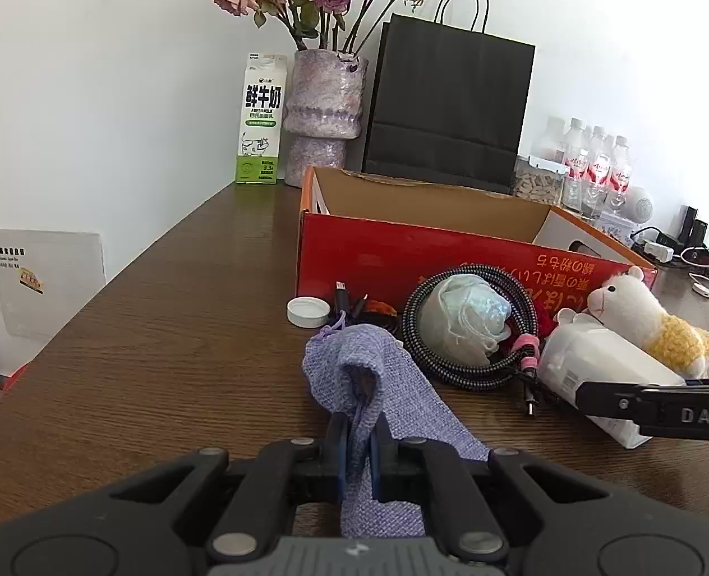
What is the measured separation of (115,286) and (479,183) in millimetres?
590

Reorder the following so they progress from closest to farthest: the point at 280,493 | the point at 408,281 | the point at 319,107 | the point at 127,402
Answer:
the point at 280,493 < the point at 127,402 < the point at 408,281 < the point at 319,107

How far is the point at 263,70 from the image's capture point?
2.065 ft

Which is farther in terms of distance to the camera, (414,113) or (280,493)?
(414,113)

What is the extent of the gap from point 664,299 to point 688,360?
0.347 meters

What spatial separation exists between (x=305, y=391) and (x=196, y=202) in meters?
0.701

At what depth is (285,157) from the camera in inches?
28.09

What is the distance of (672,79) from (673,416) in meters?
0.960

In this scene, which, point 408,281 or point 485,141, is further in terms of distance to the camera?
point 485,141

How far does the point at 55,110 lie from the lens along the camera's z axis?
70.6 cm

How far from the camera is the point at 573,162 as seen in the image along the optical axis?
72.6 cm

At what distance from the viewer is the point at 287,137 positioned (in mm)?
685

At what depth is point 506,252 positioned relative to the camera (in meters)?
0.300

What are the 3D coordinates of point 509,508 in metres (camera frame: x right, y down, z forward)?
(0.032, 0.045, 0.074)

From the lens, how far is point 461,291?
0.241 meters

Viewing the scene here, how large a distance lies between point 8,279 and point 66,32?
0.667 metres

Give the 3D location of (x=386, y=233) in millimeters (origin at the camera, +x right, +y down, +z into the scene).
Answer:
(22, -38, 288)

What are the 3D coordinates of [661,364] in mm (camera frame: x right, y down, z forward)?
(197, 46, 214)

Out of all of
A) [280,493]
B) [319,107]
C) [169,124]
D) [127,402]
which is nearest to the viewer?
[280,493]

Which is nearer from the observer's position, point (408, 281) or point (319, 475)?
point (319, 475)

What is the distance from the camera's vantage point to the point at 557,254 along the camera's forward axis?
30.3 centimetres

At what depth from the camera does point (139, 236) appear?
839 millimetres

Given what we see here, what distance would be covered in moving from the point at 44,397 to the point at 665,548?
0.263 meters
